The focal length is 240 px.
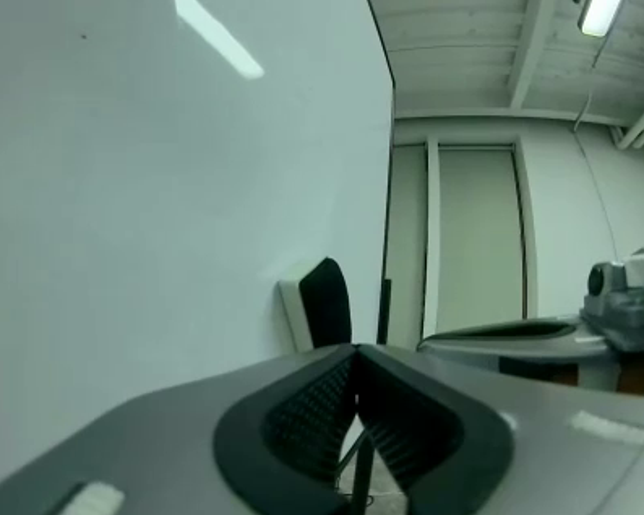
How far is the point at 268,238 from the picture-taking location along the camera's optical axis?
18.4 cm

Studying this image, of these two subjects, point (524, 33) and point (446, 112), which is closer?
point (524, 33)

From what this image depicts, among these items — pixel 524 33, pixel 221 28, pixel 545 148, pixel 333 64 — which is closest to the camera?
pixel 221 28

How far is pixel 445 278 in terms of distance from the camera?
1.628 m

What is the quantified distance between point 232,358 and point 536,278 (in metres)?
1.832

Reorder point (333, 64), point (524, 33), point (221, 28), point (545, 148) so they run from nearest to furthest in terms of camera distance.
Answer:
point (221, 28) → point (333, 64) → point (524, 33) → point (545, 148)

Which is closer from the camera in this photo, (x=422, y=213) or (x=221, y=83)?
(x=221, y=83)

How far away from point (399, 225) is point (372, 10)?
5.076ft

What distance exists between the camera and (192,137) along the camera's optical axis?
4.52 inches

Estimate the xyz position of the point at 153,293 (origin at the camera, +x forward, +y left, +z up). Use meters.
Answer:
(0.108, 0.080, -0.018)

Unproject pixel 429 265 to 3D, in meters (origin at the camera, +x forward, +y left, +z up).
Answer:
(1.613, -0.745, -0.068)

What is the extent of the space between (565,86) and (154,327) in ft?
7.912

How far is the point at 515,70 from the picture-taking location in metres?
1.046

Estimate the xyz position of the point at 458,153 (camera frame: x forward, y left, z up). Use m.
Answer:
(1.699, -1.109, 0.848)

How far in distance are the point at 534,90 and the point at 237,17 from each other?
7.287 feet

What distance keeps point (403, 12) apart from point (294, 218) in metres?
1.668

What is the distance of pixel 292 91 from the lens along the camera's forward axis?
18.6 cm

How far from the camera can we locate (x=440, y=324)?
1.601 m

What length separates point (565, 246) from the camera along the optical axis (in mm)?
1184

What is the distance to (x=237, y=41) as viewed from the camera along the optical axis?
0.122m

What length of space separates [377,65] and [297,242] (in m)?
0.434

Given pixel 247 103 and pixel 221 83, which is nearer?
pixel 221 83

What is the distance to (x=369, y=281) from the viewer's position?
1.383 ft
